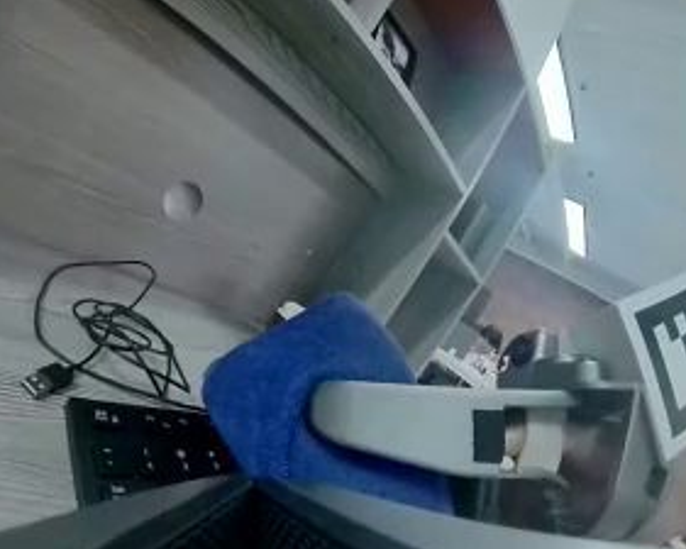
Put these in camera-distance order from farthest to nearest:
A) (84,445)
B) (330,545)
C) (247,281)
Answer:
(247,281), (84,445), (330,545)

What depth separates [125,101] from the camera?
313 millimetres

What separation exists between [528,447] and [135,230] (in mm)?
414

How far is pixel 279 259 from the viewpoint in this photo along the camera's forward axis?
1.825ft

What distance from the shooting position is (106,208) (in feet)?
1.13

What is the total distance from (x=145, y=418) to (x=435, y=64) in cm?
66.6

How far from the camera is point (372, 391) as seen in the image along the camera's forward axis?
0.14 m

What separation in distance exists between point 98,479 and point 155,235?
34.5cm

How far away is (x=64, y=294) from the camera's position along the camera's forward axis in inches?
9.97

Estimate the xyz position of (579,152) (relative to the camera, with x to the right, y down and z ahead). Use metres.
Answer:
(2.204, -1.112, 3.218)

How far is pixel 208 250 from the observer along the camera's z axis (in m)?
0.46

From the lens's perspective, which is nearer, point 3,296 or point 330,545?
point 330,545

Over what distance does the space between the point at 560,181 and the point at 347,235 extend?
13.412 feet

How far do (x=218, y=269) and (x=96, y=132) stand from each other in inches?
9.45

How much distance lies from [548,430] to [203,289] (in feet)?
1.45

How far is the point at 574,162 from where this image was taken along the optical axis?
3.40 m

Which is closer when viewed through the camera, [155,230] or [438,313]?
[155,230]

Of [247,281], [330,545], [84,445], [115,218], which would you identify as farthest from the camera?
[247,281]

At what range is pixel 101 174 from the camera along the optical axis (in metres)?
0.33

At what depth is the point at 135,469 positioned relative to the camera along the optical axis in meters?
0.12

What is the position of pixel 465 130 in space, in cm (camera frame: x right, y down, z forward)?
(20.3, -23.2, 59.4)

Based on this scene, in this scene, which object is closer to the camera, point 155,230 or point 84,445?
point 84,445

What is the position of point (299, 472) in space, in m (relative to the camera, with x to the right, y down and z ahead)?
(-0.014, 0.076, 0.130)
